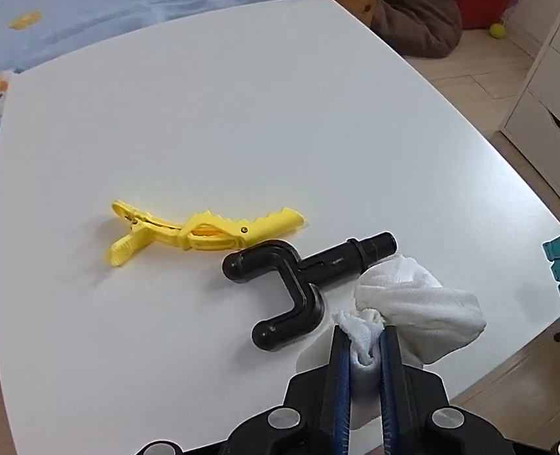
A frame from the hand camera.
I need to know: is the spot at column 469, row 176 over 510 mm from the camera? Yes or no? no
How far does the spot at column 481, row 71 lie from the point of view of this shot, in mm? ~1185 mm
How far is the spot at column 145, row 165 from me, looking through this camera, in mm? ~240 mm
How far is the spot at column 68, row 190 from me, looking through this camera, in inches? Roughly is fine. ~9 in
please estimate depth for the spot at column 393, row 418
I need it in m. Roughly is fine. ~0.08 m
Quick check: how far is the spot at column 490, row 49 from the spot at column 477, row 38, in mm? ~83 mm
